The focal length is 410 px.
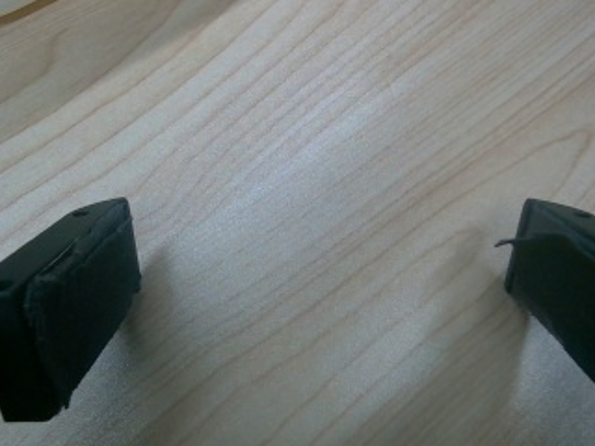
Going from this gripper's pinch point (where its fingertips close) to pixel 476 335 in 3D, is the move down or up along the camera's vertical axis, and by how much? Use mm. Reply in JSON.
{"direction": "down", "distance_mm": 24}

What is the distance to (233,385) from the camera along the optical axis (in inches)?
3.48

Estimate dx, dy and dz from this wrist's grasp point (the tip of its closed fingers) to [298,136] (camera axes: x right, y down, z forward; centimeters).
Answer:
(-0.8, -2.6, 0.3)

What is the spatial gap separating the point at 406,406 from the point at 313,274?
0.04m

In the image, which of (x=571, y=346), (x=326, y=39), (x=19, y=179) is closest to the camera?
(x=571, y=346)

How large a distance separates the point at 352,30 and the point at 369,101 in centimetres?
2.9

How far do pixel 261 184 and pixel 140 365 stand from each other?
0.173 ft

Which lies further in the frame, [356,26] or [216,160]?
[356,26]

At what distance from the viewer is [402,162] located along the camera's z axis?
0.11 metres

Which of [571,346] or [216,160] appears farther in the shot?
[216,160]

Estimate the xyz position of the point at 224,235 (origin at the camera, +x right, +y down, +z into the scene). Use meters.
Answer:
(-0.019, 0.003, 0.102)

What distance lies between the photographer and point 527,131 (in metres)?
0.12

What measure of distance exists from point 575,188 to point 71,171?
0.14 m

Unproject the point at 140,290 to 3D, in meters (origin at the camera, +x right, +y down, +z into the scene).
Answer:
(-0.038, 0.016, 0.096)

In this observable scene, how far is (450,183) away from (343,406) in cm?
6.3

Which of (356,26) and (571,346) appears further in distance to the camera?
(356,26)

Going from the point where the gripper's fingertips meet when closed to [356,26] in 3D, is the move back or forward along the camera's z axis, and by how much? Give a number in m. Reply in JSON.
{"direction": "forward", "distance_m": 0.020}

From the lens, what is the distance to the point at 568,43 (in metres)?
0.13

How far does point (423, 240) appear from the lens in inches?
4.03

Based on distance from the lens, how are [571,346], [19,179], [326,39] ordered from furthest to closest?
[326,39]
[19,179]
[571,346]

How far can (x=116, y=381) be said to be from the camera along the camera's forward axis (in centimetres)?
8.8

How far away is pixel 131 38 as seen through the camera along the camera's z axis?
0.13 meters

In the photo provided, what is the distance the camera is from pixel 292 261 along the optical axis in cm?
10.0

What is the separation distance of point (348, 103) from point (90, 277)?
0.277 feet

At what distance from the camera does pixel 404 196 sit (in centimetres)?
10.7

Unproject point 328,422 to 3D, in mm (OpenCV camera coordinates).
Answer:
(7, 43, 86)

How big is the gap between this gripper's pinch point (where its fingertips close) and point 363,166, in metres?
0.02
